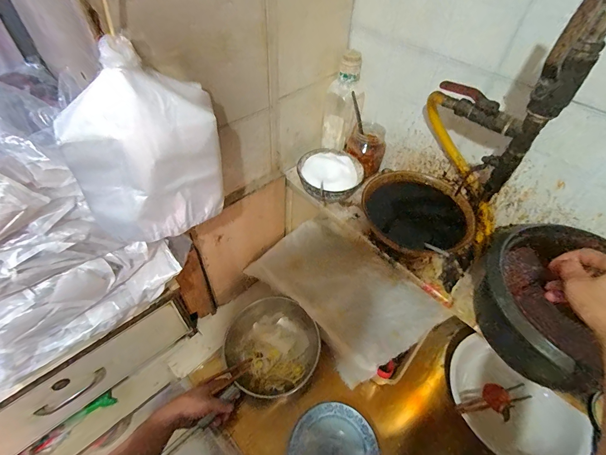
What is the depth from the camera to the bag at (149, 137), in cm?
43.3
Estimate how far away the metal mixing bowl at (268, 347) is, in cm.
73.4
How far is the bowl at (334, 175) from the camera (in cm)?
68.9
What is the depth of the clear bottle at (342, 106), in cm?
69.3
